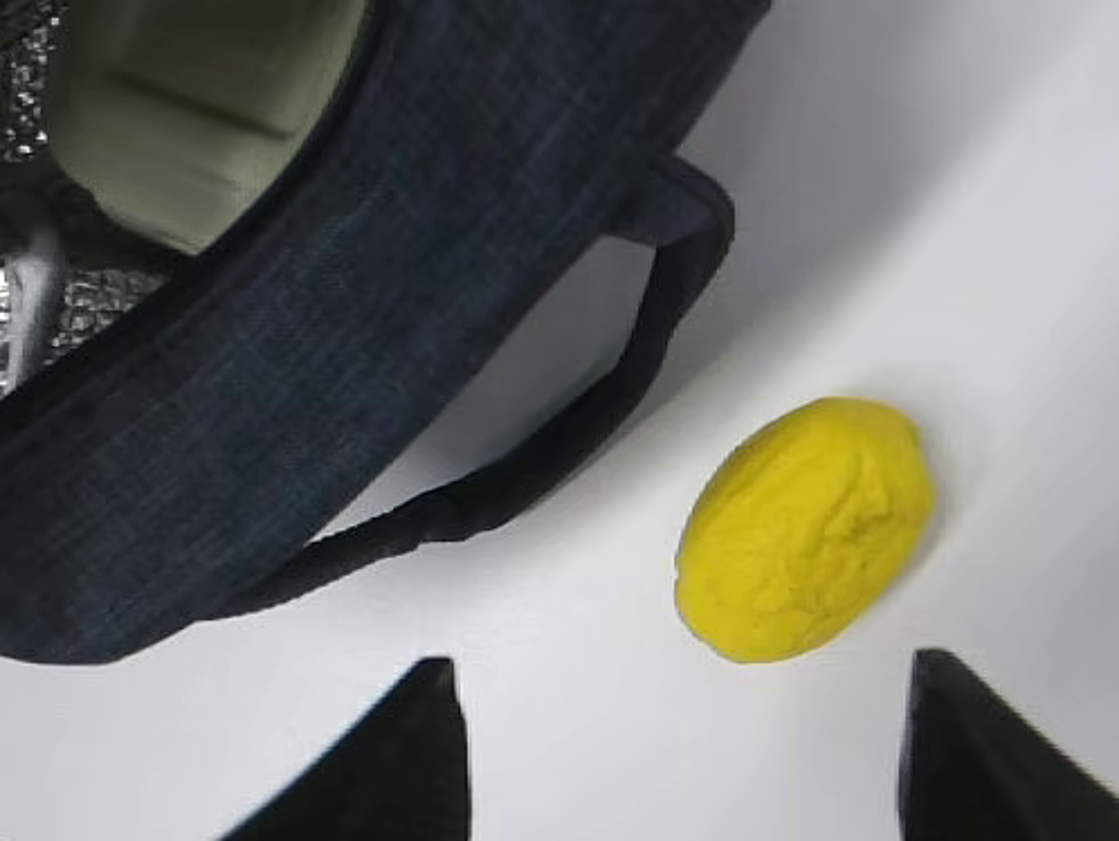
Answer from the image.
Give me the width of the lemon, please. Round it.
approximately 5 centimeters
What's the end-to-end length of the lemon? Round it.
approximately 7 centimeters
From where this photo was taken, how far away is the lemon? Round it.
approximately 23 centimeters
